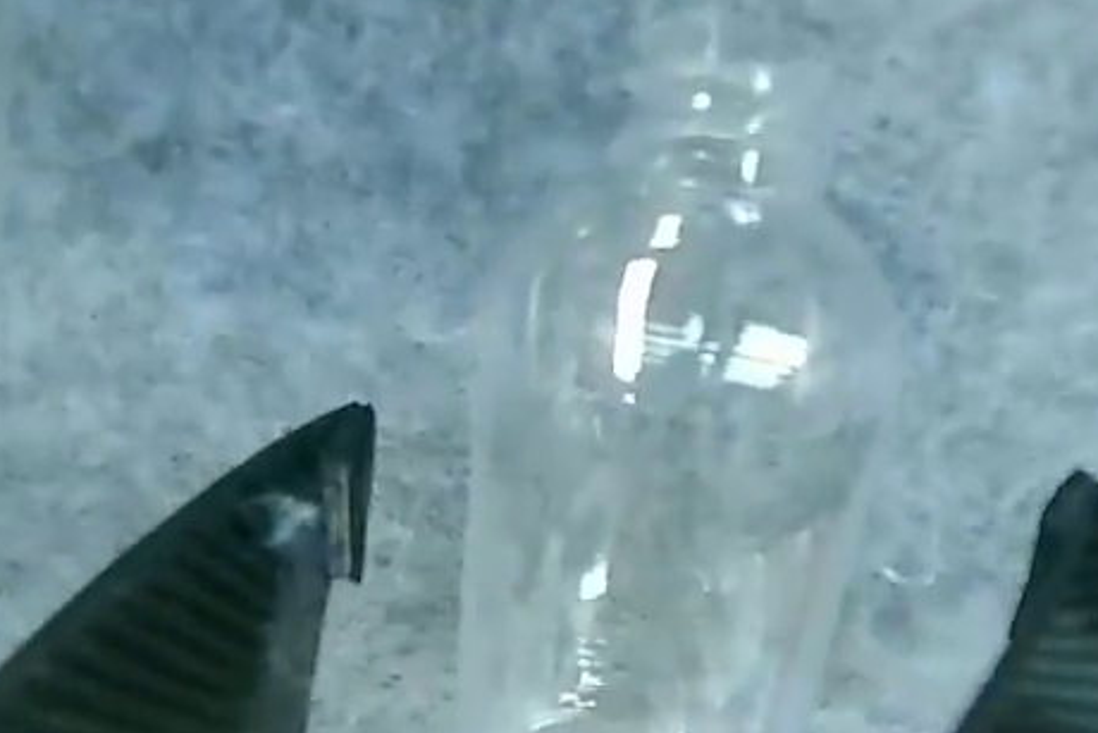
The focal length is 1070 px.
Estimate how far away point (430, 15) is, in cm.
11.9
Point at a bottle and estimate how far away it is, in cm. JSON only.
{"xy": [686, 387], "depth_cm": 13.1}
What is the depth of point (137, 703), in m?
0.08
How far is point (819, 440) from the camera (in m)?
0.14
